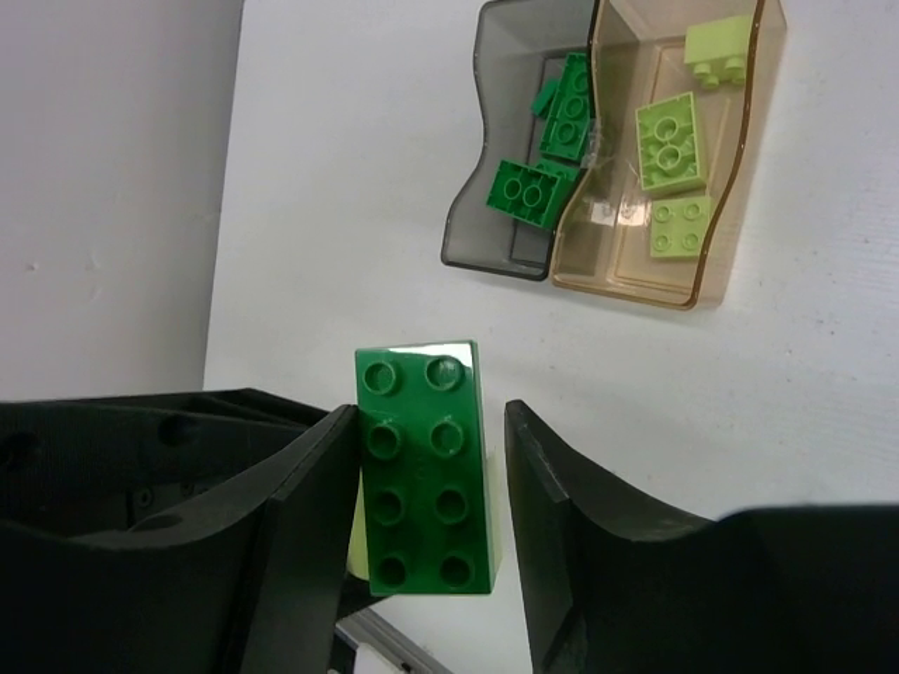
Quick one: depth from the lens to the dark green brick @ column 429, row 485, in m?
0.133m from the camera.
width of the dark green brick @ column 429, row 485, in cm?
I'd say 3.0cm.
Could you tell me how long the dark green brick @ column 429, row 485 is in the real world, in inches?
I'd guess 2.4in.
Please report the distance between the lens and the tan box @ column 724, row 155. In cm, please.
About 30.5cm from the camera.
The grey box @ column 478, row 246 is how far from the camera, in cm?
37.1cm or so.
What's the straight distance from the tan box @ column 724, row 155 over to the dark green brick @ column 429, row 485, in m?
It's about 0.270m.
